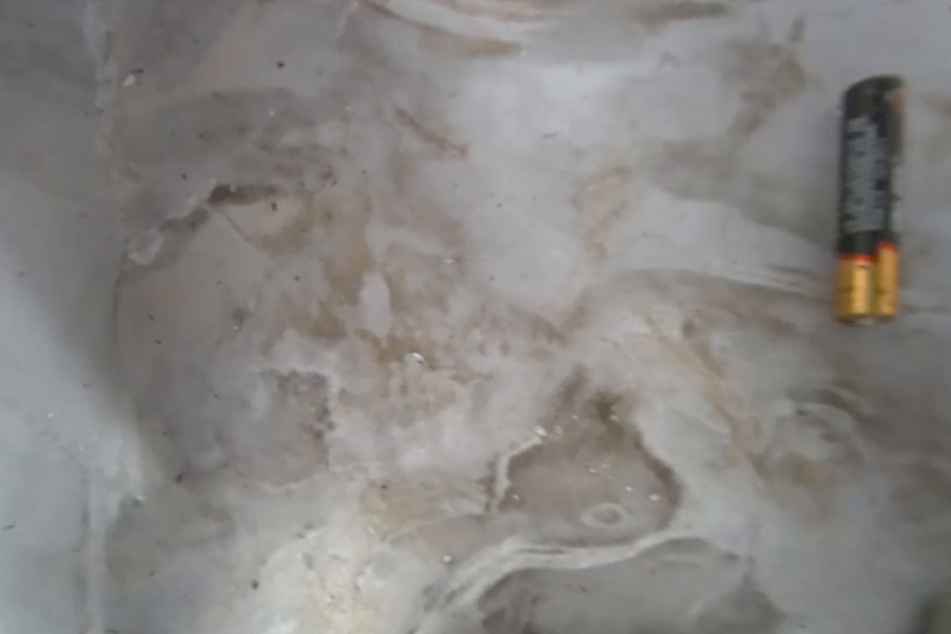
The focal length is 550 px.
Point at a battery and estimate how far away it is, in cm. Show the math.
Position in the image: (872, 100)
Opposite edges: (864, 322), (876, 76)
Apparent size = √((876 − 864)² + (322 − 76)²) = 246 px
Physical size ≈ 4.4 cm
Distance = focal length × physical size / apparent size = 550 × 4.4 / 246 = 9.8 cm
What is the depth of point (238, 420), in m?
0.12
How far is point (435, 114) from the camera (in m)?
0.12
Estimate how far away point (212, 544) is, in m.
0.12
